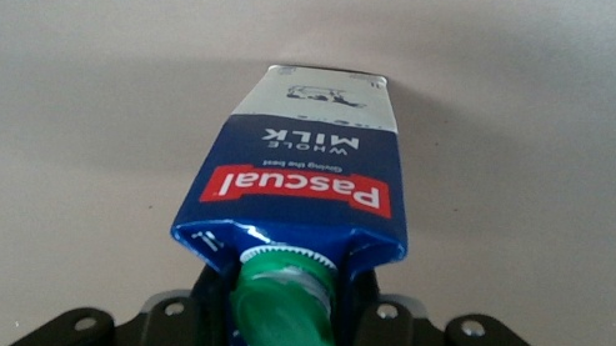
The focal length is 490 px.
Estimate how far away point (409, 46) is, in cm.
31.4
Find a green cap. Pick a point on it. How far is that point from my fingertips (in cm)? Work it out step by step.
Where the fingertips would meet: pixel (292, 289), depth ≈ 16.4 cm
Green cap: pixel (281, 320), depth ≈ 12.8 cm
Forward = object depth − fingertip depth = 12.8 − 16.4 = -3.6 cm
Right of the fingertips ≈ 0.0 cm
Down from the fingertips ≈ -0.6 cm
Straight-line distance = √(forward² + right² + down²) = √((-3.6)² + 0.0² + (-0.6)²) = 3.6 cm
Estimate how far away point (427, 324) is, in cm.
12.0
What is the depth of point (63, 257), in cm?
36.5
